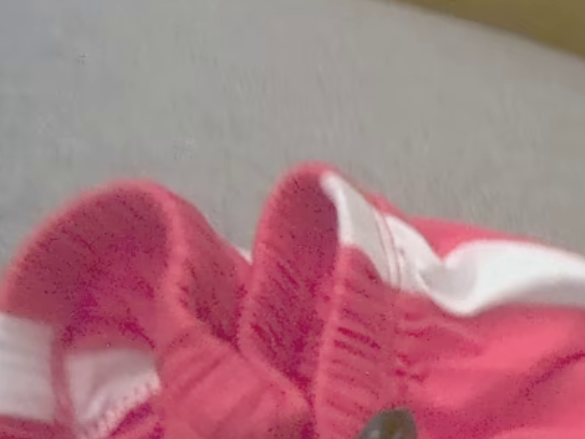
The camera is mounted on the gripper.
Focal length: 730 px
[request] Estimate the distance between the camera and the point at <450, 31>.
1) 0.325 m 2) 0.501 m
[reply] 1
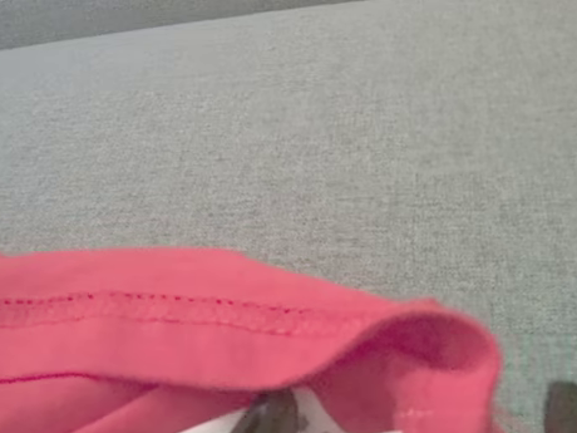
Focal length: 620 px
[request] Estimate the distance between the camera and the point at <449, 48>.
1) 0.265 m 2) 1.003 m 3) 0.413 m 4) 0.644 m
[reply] 1
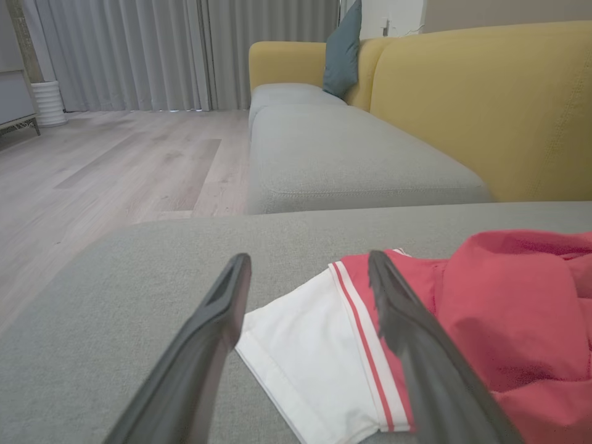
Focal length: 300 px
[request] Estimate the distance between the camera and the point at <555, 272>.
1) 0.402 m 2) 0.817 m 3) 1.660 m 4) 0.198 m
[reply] 4
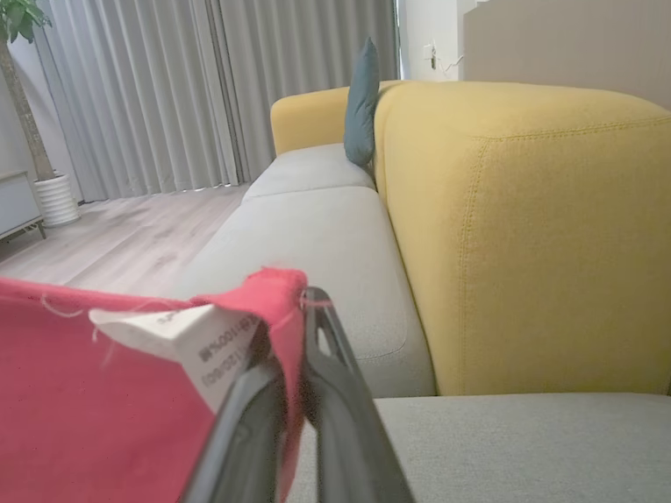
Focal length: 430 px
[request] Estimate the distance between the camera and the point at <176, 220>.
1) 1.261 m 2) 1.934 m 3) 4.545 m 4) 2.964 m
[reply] 4
